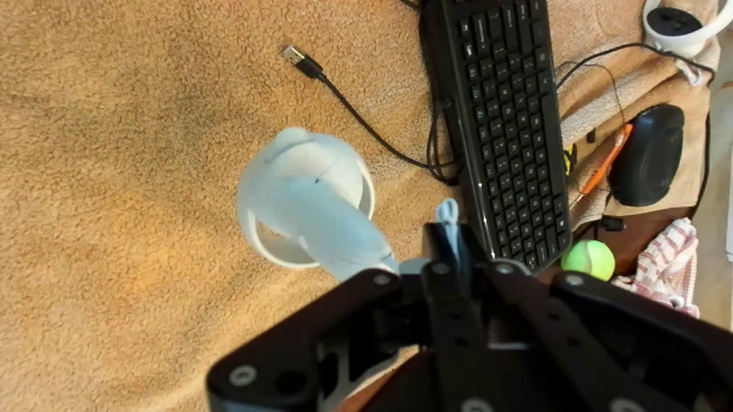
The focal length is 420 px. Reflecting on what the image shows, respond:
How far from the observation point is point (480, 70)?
0.379 meters

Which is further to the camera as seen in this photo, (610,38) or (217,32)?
(610,38)

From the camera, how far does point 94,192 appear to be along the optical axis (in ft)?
0.934

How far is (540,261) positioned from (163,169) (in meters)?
0.396

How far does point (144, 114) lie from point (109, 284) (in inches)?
4.95

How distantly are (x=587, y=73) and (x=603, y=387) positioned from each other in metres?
0.503

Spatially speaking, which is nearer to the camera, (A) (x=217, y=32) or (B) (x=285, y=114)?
(A) (x=217, y=32)

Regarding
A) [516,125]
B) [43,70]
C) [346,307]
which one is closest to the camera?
[346,307]

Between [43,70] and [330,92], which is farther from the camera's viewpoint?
[330,92]

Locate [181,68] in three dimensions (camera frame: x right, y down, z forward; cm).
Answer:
(-13.0, -9.6, 29.1)

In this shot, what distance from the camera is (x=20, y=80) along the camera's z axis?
9.90 inches

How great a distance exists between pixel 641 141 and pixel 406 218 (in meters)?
0.340

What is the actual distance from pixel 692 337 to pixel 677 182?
728 mm

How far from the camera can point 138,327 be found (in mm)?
324

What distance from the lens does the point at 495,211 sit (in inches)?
16.71

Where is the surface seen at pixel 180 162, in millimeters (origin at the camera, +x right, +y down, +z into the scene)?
(-138, -33, 307)

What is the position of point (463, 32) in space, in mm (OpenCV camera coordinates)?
(80, -150, 360)

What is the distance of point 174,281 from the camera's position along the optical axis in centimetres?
32.8

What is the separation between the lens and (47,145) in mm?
266

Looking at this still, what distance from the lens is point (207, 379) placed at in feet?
0.269

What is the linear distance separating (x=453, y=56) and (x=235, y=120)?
0.630 feet

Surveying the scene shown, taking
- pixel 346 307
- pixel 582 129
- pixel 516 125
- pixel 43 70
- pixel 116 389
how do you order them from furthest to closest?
1. pixel 582 129
2. pixel 516 125
3. pixel 116 389
4. pixel 43 70
5. pixel 346 307

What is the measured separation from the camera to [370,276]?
12.0 cm
